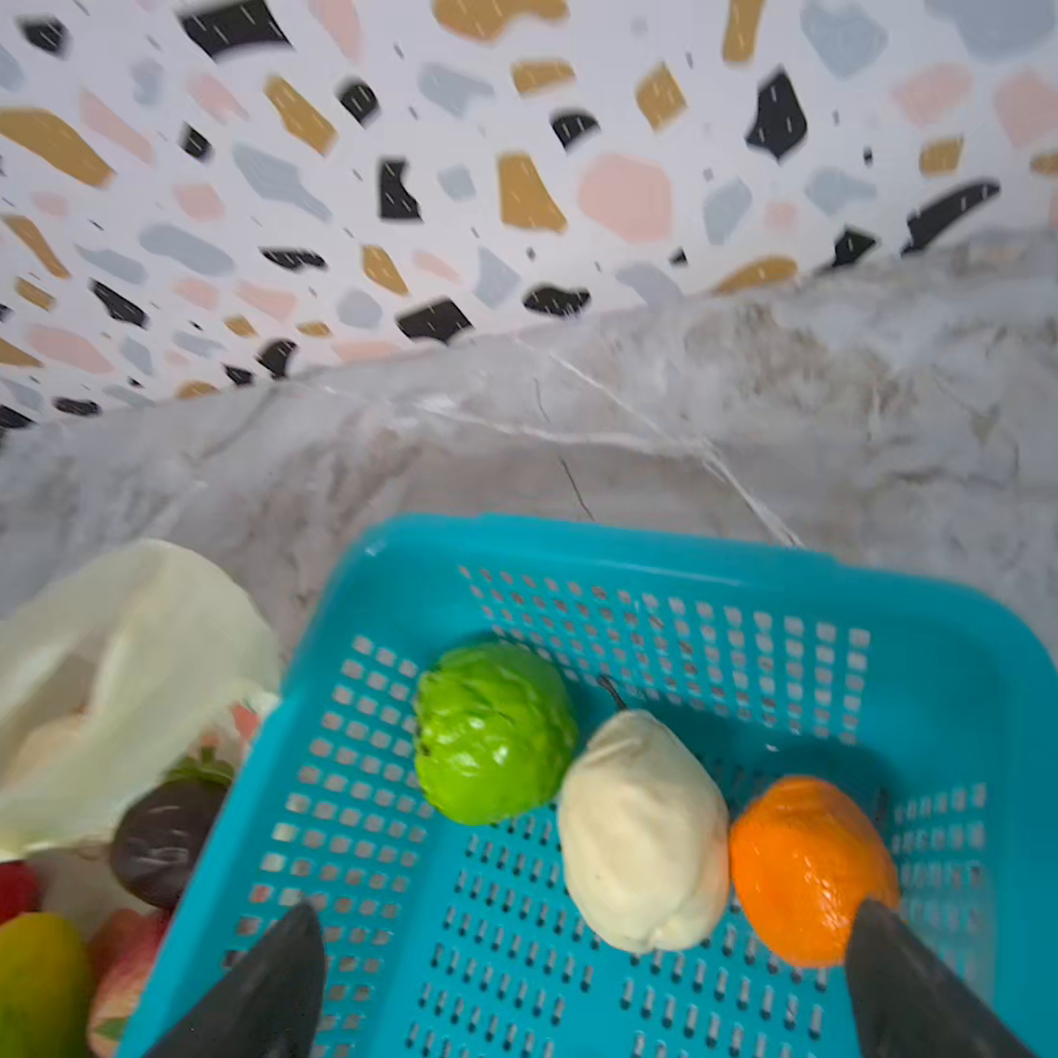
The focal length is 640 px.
Is the horizontal gap from the dark round fruit near x=162, y=832 to the right edge bigger than half the image width?
Answer:
Yes.
To swap the green fruit near x=494, y=745 and the dark round fruit near x=162, y=832, which way should someone at the camera slide the dark round fruit near x=162, y=832, left or right?
Answer:
Right.
